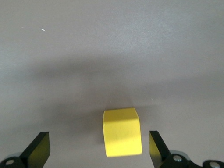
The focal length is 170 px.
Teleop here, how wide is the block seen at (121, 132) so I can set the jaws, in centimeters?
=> About 5.0 cm
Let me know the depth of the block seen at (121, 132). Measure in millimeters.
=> About 229 mm
